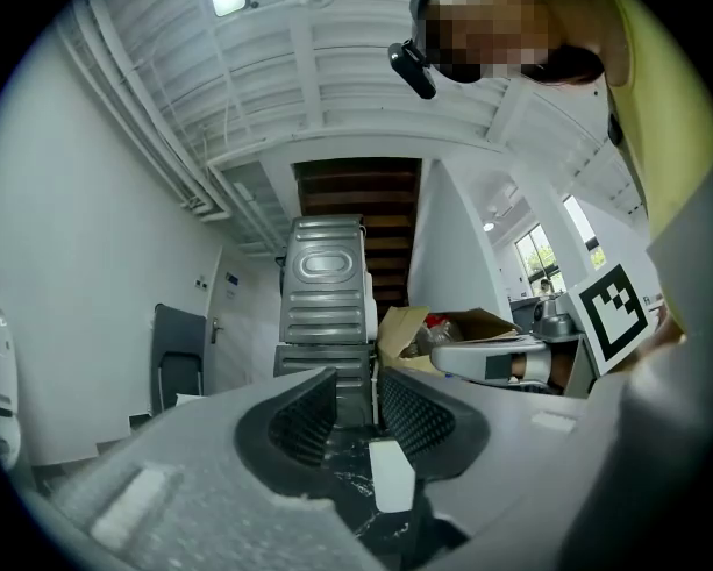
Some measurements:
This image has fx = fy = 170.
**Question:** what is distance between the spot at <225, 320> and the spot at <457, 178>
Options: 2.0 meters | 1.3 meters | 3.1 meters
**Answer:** 3.1 meters

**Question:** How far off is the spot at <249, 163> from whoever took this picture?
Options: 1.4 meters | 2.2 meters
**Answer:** 1.4 meters

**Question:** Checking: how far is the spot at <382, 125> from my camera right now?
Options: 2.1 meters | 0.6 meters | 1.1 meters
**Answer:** 1.1 meters

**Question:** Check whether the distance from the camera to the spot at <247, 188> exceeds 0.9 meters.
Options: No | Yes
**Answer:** Yes

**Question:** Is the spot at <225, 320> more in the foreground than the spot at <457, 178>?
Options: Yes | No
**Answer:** No

